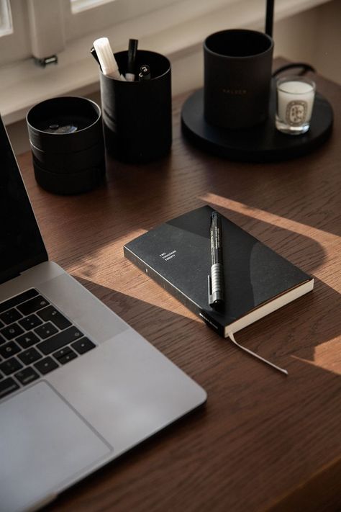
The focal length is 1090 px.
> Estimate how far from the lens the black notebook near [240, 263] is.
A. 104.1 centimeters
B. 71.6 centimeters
A.
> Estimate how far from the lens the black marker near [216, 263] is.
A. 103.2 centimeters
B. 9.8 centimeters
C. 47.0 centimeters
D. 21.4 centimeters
A.
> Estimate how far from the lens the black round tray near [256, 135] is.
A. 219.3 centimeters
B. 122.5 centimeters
B.
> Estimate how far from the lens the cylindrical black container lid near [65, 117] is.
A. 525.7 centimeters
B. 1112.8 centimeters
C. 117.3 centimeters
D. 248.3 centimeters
C.
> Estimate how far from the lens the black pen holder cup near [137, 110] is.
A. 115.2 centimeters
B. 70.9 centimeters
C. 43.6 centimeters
A.
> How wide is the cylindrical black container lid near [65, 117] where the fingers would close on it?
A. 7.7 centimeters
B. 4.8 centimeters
A.
